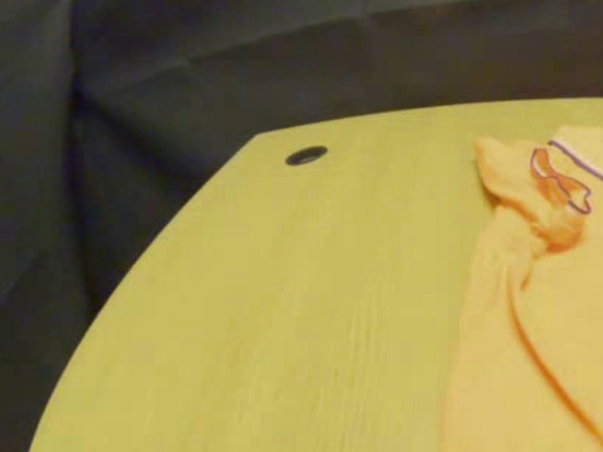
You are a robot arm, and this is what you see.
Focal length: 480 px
depth from camera for the point at [324, 326]
Report lengths in inches. 13.1
how far is the point at [201, 66] from the point at [234, 9] in real life
Report lengths in inches. 5.3
Estimate the distance between the camera and the point at [315, 126]. Report lengths in inches. 30.5
depth check: the point at [515, 351] beyond the point at [201, 66]? True or false? false
